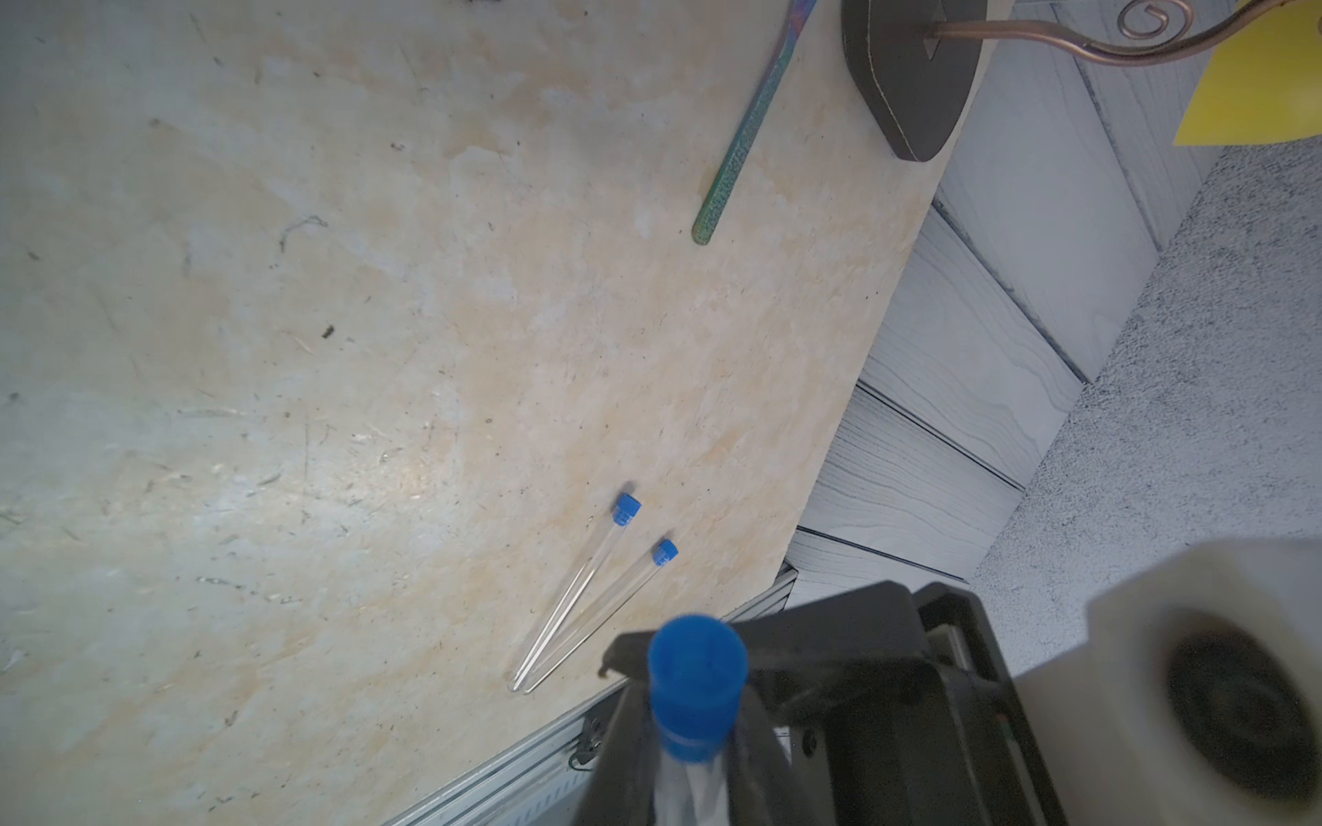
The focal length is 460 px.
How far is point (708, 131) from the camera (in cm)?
25.8
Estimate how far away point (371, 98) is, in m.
0.155
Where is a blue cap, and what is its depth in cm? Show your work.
Location: (690, 729)
Edge pixels: (651, 688), (741, 688)
Apparent size = 741 - 651 = 90 px
True size ~ 1.4 cm
Depth = focal length * true size / apparent size = 460 * 1.4 / 90 = 7.2 cm
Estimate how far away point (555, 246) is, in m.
0.224
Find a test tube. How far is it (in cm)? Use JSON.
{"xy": [622, 589], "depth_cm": 40.4}
